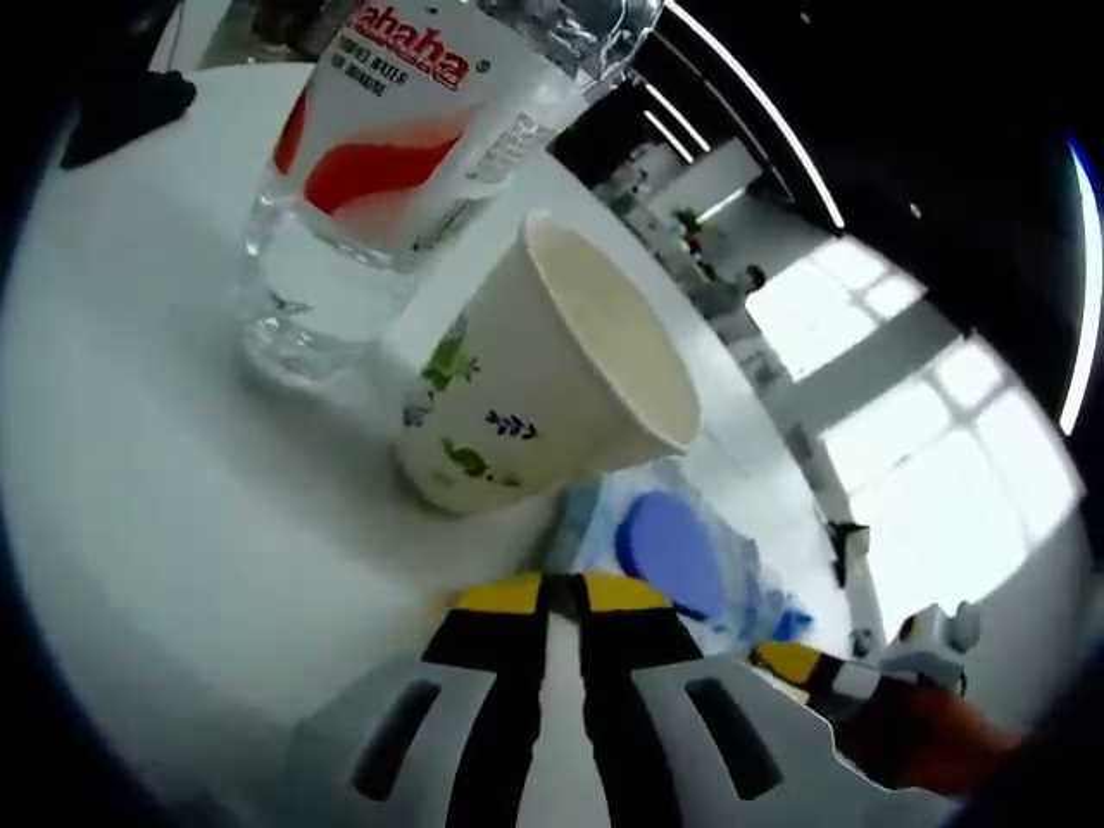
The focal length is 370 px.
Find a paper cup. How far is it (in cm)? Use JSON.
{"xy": [544, 371], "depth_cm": 6.9}
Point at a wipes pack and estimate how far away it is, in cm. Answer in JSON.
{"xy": [677, 552], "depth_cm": 19.0}
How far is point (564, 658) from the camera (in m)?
0.118
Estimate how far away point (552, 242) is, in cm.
9.5
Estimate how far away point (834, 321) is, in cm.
282.8
